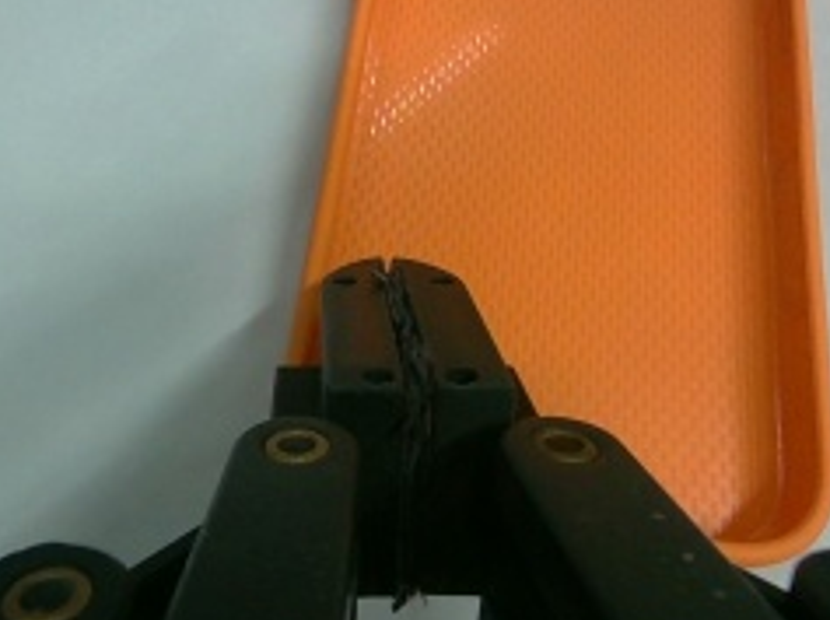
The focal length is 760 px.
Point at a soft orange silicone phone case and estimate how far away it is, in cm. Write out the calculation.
Pixel: (576, 152)
Edges: (316, 222), (817, 222)
Size in pixels = 817 - 316 = 501 px
Real size ≈ 7.8 cm
Distance = focal length × real size / size in pixels = 760 × 7.8 / 501 = 11.8 cm
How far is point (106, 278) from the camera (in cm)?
11.7
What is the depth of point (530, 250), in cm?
11.8
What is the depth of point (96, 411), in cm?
11.0
